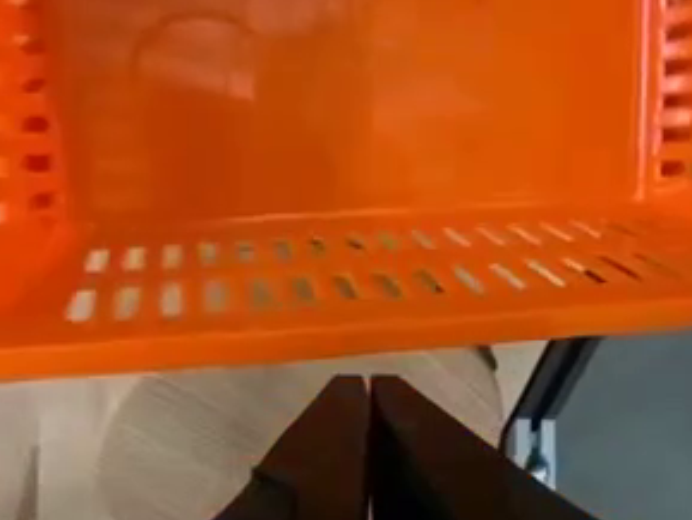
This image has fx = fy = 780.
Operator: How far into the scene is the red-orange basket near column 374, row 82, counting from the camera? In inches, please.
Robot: 8.3 inches
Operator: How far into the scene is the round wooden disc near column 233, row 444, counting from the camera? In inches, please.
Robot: 10.4 inches
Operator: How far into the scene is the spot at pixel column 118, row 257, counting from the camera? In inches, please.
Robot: 7.5 inches
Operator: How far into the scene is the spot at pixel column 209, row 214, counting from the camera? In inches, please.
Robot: 8.4 inches
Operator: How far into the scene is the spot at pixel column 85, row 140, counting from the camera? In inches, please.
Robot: 8.0 inches
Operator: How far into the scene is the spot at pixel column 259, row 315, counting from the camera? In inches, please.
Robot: 5.9 inches
